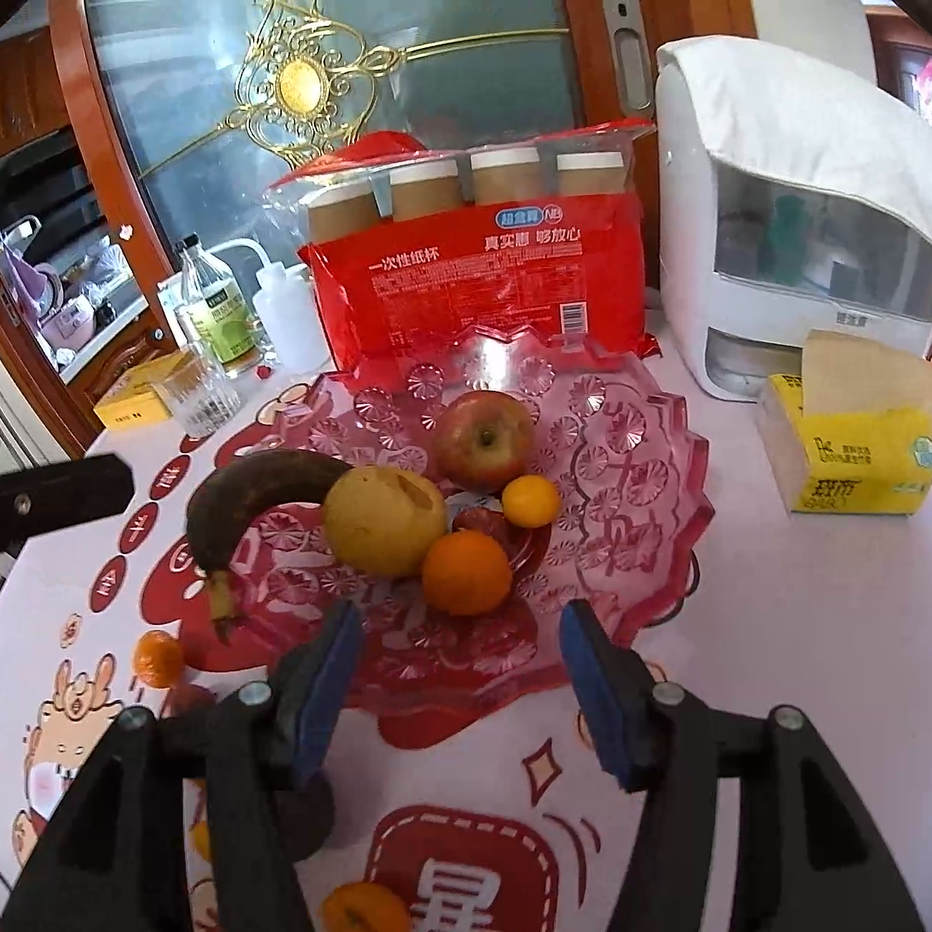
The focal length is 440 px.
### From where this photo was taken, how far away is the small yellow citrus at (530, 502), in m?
Looks like 0.250 metres.

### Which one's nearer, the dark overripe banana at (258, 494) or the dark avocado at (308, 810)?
The dark avocado, I think.

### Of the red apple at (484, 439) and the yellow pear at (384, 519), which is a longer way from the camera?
Looks like the red apple.

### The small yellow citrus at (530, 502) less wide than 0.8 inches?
No

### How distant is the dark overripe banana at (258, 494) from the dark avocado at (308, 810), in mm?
163 millimetres

